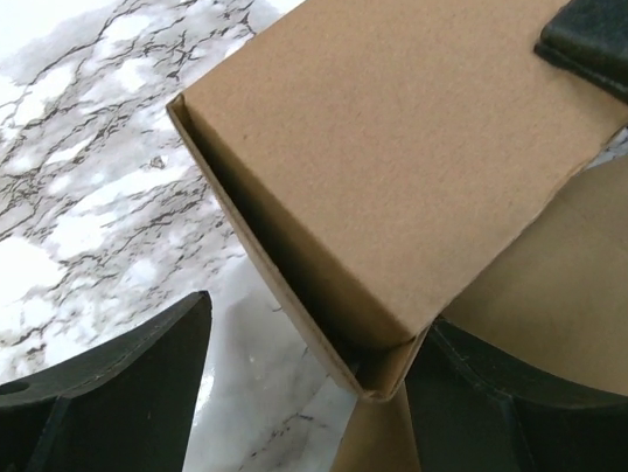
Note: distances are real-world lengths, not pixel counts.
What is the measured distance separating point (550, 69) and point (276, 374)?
0.13 meters

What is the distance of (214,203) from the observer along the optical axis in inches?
7.23

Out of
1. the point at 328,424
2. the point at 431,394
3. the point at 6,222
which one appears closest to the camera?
the point at 431,394

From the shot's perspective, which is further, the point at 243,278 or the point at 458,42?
the point at 243,278

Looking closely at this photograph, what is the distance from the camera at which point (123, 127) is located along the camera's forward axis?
19.5cm

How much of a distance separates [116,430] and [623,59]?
108 millimetres

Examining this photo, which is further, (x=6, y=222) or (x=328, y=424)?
(x=6, y=222)

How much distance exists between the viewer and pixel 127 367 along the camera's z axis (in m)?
0.09

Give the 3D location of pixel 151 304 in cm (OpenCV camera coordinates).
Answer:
(-6.1, 2.6, 17.1)

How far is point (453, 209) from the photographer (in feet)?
0.25

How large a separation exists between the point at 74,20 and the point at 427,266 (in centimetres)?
21.6

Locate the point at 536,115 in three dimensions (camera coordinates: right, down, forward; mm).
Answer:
(39, -21, 80)

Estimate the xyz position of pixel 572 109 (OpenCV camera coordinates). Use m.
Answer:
(0.045, -0.022, 0.079)

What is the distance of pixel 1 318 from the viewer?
17.1 centimetres

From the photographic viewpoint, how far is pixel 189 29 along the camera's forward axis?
211mm

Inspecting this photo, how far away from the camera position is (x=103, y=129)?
0.640 ft

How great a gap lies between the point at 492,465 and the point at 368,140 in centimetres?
5.7

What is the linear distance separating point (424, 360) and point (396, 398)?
0.172 ft

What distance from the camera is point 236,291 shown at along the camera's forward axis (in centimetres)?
17.2

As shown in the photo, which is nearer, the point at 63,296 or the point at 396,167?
the point at 396,167

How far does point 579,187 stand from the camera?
18.2cm

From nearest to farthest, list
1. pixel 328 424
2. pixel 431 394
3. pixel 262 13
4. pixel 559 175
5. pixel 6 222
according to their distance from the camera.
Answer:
pixel 559 175 → pixel 431 394 → pixel 328 424 → pixel 6 222 → pixel 262 13

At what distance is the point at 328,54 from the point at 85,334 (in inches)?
5.44
